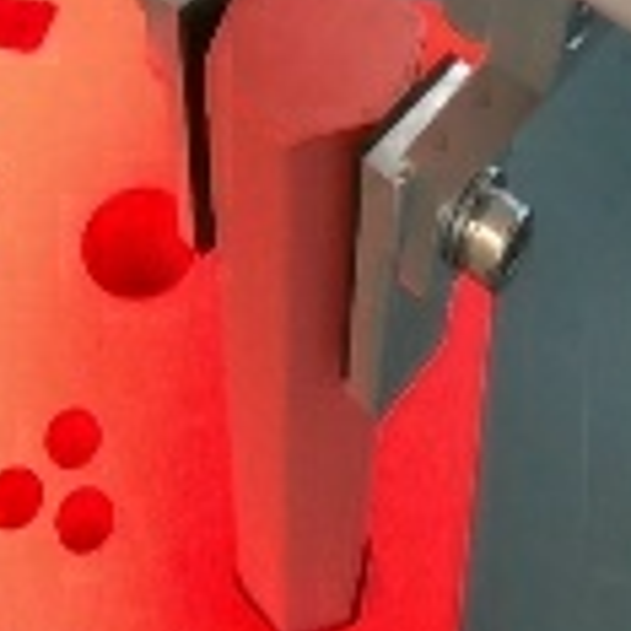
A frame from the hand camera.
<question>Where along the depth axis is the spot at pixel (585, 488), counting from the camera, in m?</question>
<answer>It's roughly 0.283m from the lens.</answer>
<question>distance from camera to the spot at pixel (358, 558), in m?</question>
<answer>About 0.185m.</answer>
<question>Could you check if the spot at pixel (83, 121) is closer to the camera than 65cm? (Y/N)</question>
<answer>Y</answer>
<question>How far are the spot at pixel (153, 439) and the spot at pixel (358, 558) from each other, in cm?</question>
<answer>Best guess: 6.6cm.</answer>
